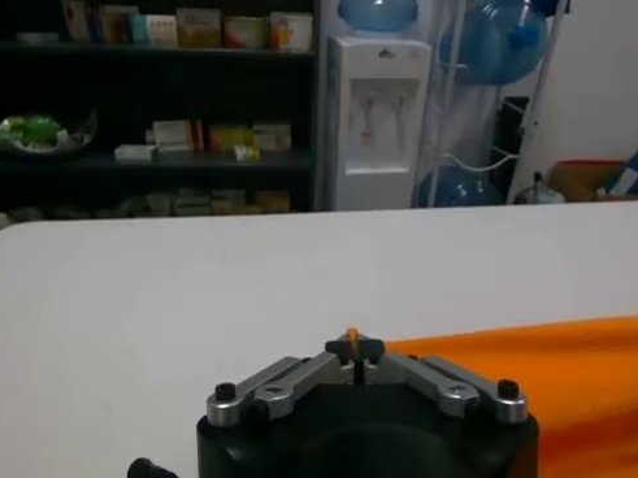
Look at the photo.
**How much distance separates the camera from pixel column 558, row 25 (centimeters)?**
Roughly 135.0 centimeters

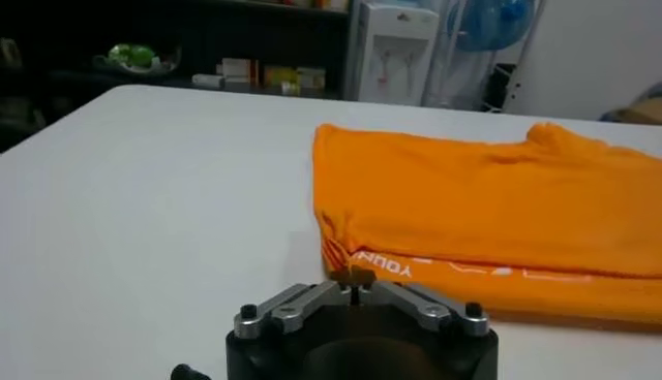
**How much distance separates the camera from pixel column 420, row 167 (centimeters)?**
Roughly 40.3 centimeters

